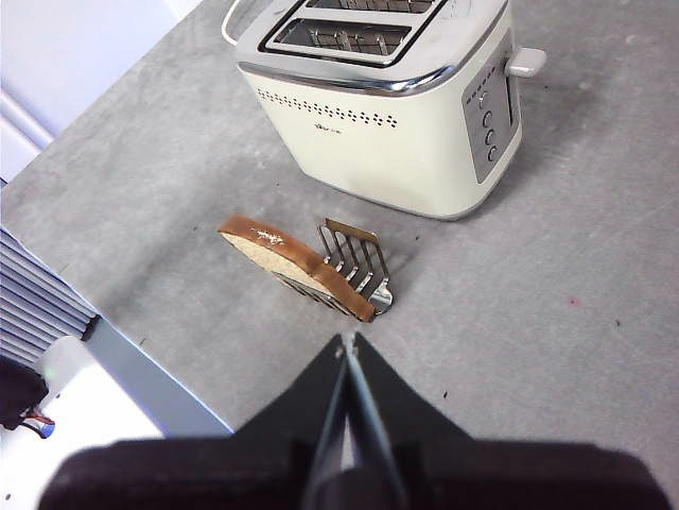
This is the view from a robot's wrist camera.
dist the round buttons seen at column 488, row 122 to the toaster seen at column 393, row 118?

9.0 cm

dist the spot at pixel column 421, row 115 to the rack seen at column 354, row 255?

17.5 cm

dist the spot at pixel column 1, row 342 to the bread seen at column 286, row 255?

158.1 cm

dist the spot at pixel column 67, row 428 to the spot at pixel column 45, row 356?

11.9 cm

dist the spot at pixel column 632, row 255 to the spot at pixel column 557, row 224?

6.7 cm

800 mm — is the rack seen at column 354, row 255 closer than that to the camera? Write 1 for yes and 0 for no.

1

